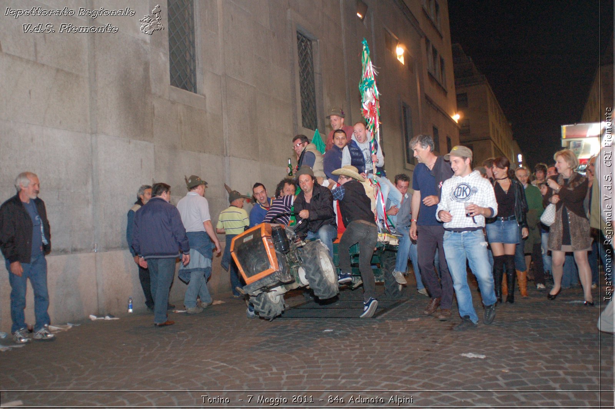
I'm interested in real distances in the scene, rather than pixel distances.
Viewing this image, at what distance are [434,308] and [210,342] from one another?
287 centimetres

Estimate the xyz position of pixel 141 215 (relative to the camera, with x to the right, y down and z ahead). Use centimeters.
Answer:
(-240, 16, 731)

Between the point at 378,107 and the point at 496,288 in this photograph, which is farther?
the point at 378,107

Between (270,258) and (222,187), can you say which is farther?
(222,187)

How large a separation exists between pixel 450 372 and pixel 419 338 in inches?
49.0

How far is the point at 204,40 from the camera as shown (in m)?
10.6

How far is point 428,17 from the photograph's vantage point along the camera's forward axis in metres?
31.6

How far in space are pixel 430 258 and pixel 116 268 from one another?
495 cm

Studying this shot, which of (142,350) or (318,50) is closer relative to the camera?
(142,350)

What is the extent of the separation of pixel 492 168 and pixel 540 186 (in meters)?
2.62

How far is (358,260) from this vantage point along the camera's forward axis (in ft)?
23.2

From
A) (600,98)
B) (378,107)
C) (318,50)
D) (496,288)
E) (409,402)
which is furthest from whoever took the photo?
(318,50)

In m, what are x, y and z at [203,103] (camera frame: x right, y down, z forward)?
(-2.15, -2.08, 10.48)

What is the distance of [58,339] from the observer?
631cm

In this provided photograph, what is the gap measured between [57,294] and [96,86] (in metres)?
3.30

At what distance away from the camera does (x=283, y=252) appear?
578cm

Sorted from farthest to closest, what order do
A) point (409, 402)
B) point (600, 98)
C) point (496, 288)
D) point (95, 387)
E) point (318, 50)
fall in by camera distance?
point (318, 50) → point (496, 288) → point (600, 98) → point (95, 387) → point (409, 402)

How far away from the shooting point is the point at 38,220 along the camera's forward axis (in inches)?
259

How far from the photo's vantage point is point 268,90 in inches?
504

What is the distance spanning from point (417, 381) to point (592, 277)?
6.38 m

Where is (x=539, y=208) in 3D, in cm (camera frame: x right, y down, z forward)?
(419, 7, 914)

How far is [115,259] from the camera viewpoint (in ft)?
26.7

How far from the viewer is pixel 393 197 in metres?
8.73
